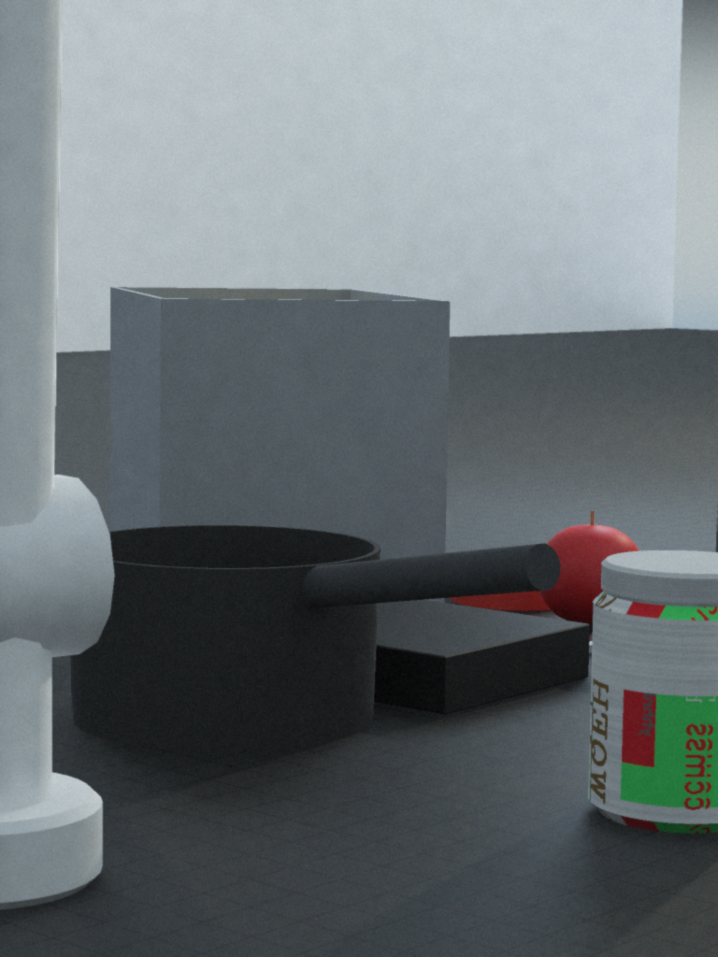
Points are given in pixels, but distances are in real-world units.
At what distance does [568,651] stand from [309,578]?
24.6 cm

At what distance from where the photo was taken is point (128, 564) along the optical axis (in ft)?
3.72

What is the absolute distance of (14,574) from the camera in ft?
2.83

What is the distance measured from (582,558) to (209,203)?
12.184ft

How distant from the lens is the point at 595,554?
148.7 cm

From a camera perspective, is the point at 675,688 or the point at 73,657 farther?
the point at 73,657

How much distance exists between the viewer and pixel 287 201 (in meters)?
5.30

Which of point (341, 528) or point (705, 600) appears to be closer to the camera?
point (705, 600)

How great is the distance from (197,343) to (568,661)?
348 millimetres

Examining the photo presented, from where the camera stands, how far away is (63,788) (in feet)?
3.00

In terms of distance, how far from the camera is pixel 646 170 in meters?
6.42

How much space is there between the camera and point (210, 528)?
1.29 metres

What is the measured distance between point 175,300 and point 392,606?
0.26m

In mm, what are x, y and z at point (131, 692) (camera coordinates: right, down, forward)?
(-118, 111, 1142)

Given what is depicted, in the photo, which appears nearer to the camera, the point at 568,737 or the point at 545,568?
the point at 545,568

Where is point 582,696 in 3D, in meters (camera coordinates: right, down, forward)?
(0.130, 0.127, 1.283)

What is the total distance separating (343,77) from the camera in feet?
17.75
